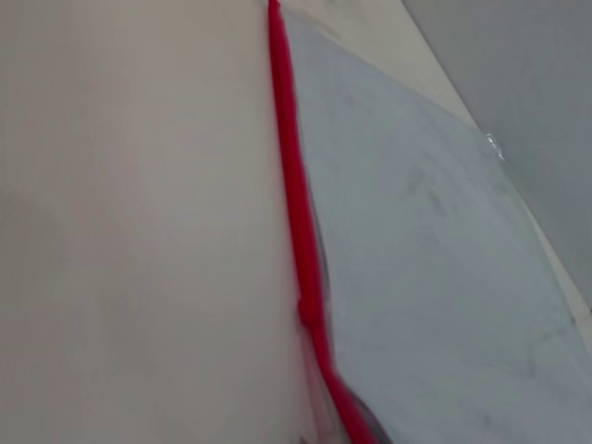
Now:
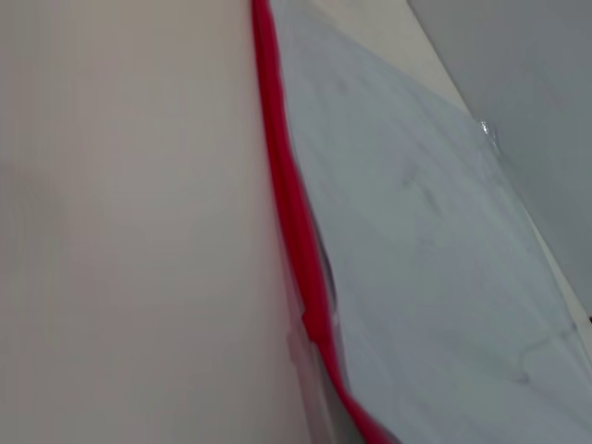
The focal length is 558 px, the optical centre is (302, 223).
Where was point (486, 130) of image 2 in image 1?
[492, 142]
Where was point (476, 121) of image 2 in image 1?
[483, 133]
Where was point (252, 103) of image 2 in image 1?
[273, 122]
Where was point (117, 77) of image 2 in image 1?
[156, 103]
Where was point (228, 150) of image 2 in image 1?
[253, 165]
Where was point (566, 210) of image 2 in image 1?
[569, 214]
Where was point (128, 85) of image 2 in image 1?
[165, 110]
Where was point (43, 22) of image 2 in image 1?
[93, 58]
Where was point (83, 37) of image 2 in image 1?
[127, 70]
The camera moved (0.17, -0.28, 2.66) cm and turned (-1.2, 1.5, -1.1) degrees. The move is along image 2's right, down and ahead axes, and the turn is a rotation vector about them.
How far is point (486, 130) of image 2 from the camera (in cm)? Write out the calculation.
Same point in image 1: (492, 142)
Lens distortion: small
Corrected for the turn = (492, 142) rotated by (1.2, -1.5, 1.1) degrees = (478, 134)
Parallax in x = 478 − 486 = -8 px, too small to triangulate
Depth ≈ 45.0 cm
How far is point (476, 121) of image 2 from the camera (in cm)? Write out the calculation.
Same point in image 1: (483, 133)
Lens distortion: small
Corrected for the turn = (483, 133) rotated by (1.2, -1.5, 1.1) degrees = (469, 125)
Parallax in x = 469 − 476 = -7 px, too small to triangulate
Depth ≈ 45.3 cm
